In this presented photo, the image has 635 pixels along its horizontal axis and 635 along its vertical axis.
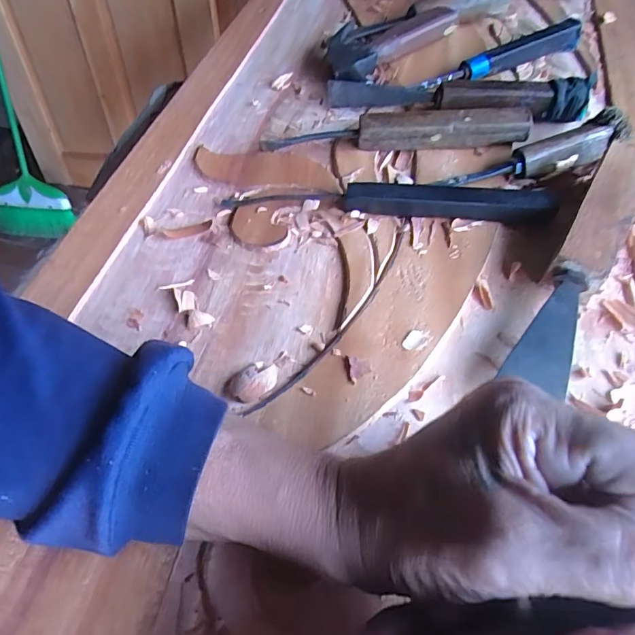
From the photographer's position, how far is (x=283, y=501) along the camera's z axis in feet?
0.602

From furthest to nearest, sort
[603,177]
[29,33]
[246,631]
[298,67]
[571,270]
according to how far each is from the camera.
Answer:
[29,33]
[298,67]
[603,177]
[571,270]
[246,631]

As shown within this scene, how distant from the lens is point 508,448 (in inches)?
6.09

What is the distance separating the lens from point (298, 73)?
47.4cm

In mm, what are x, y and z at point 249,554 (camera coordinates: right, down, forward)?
(-33, 115, 227)

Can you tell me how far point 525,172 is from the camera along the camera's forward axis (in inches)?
14.30

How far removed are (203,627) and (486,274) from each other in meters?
0.263

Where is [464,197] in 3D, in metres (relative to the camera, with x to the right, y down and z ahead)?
(0.105, -0.086, 0.335)

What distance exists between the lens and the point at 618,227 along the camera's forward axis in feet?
0.971

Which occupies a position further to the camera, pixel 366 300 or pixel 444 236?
pixel 444 236

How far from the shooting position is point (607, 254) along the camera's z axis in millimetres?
286

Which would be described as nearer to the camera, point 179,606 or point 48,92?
point 179,606

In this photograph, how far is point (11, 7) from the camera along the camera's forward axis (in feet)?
4.332

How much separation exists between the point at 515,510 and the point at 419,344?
0.155 m

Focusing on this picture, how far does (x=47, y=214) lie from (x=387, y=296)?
64.20 inches

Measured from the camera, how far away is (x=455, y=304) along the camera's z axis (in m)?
0.305

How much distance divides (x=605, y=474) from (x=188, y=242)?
0.967ft

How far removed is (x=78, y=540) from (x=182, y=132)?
35.0 centimetres

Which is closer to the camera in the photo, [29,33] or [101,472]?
[101,472]

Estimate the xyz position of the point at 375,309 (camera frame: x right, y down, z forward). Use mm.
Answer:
(38, -5, 303)

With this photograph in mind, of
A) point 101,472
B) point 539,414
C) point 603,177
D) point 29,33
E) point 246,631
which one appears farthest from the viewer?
point 29,33

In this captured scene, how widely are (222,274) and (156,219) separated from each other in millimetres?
80

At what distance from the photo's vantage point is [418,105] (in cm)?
41.8
